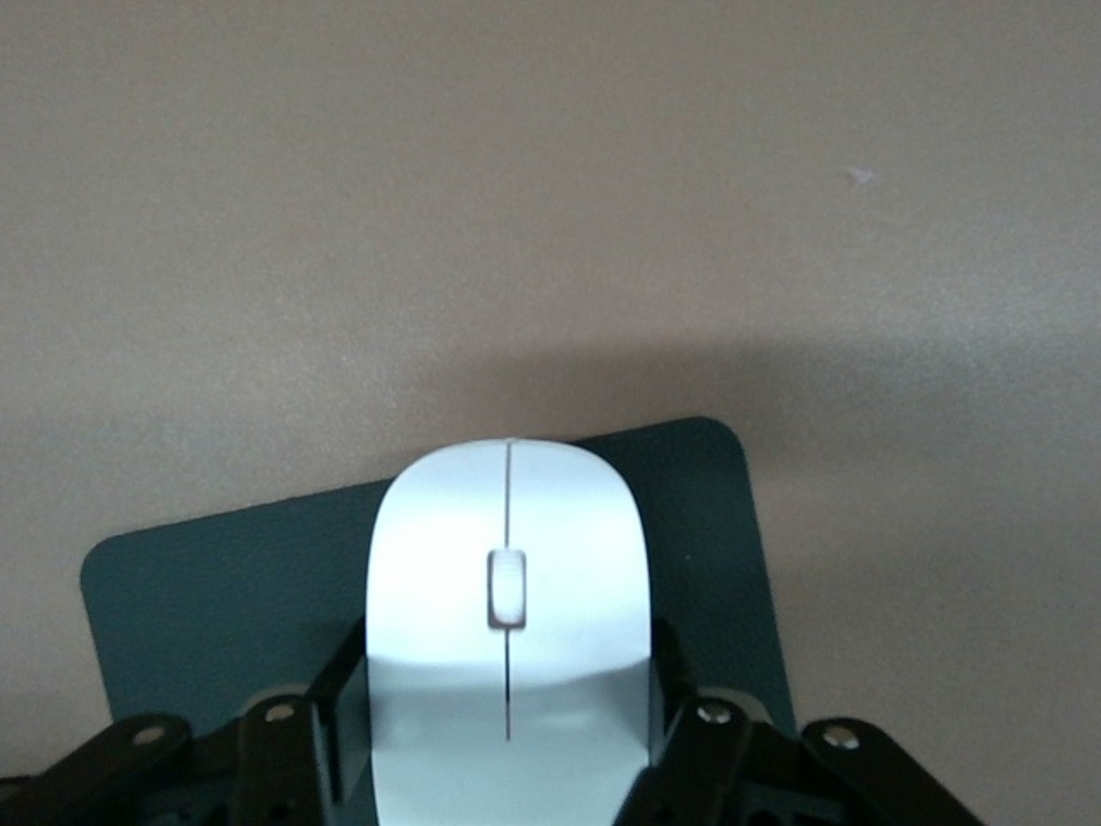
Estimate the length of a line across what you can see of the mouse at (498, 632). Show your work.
True size ≈ 5.6 cm
Edges: (365, 632), (649, 632)
Size in pixels = 649 − 365 = 284 px
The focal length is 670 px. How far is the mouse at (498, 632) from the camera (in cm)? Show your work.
Distance = focal length × true size ÷ size in pixels = 670 × 5.6 ÷ 284 = 13.2 cm
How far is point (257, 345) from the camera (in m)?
0.159
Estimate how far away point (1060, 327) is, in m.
0.159
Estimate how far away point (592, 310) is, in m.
0.159
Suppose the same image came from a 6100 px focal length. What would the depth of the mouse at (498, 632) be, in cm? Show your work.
Distance = focal length × true size ÷ size in pixels = 6100 × 5.6 ÷ 284 = 120.3 cm
